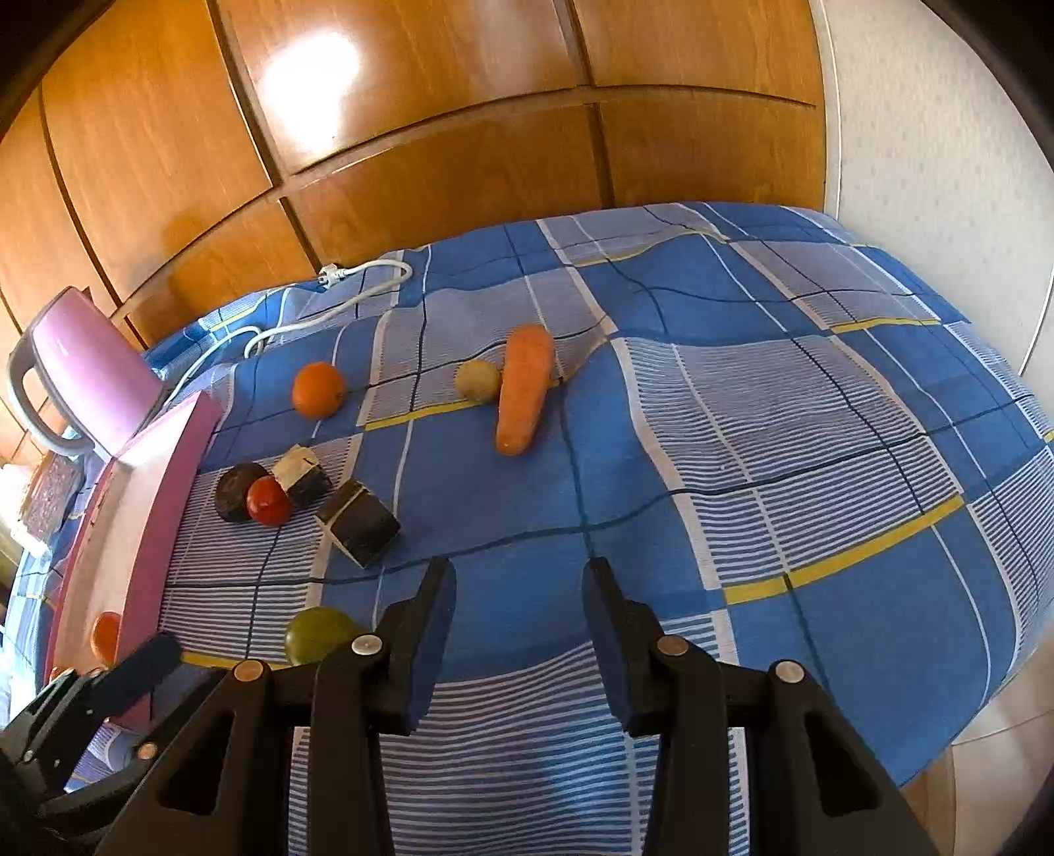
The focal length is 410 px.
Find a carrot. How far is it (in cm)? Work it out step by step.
Position in the image: (528, 351)
Endpoints: (501, 387), (545, 393)
Apparent span = sqrt((545 - 501)**2 + (393 - 387)**2) = 44 px
True span ~ 2.3 cm
Depth = focal length * true span / apparent span = 410 * 2.3 / 44 = 21.4 cm
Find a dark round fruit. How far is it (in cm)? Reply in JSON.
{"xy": [232, 488], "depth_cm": 20.2}
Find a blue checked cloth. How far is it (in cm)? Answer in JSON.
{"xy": [799, 459], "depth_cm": 15.6}
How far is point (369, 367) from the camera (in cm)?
28.7
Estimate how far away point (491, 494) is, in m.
0.184
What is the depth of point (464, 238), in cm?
41.4
